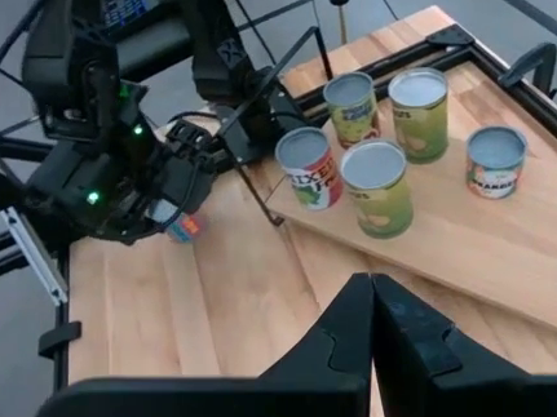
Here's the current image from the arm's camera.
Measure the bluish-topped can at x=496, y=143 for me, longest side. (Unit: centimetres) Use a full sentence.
The real-world length of the bluish-topped can at x=496, y=143 comes to approximately 8 centimetres.
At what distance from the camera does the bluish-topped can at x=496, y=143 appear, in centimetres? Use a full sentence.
Looking through the camera, the bluish-topped can at x=496, y=143 is about 47 centimetres away.
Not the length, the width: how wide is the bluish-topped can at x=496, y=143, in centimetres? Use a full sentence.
For the bluish-topped can at x=496, y=143, the width is 6 centimetres.
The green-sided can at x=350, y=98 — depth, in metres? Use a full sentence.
The green-sided can at x=350, y=98 sits 0.53 metres from the camera.
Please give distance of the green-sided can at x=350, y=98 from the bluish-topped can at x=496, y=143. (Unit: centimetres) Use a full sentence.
Measured in 3D, the distance from the green-sided can at x=350, y=98 to the bluish-topped can at x=496, y=143 is 18 centimetres.
